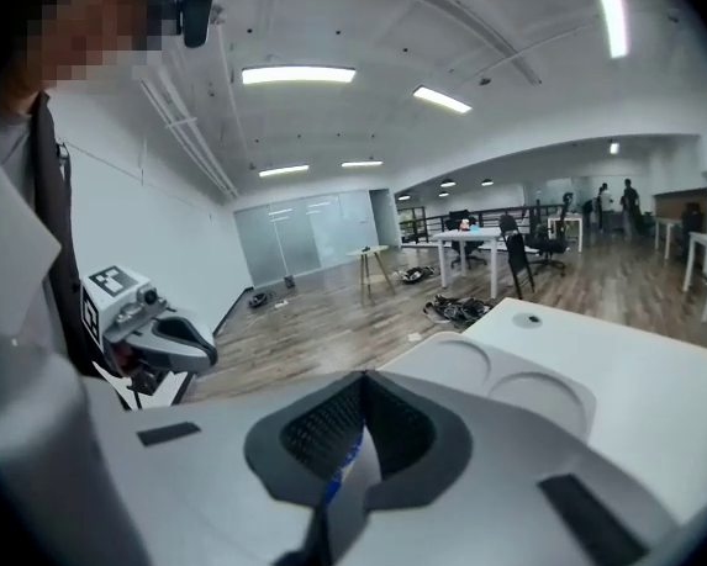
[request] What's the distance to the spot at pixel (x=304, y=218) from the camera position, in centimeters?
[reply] 526.0 centimeters.
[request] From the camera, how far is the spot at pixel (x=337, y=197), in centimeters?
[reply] 544.4 centimeters.
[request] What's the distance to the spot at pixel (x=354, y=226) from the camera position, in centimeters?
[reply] 580.6 centimeters.
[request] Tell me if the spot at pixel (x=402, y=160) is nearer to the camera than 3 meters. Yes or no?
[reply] No.
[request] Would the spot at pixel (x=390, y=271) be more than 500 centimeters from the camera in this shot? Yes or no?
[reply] No.
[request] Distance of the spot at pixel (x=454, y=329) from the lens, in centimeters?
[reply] 149.2 centimeters.
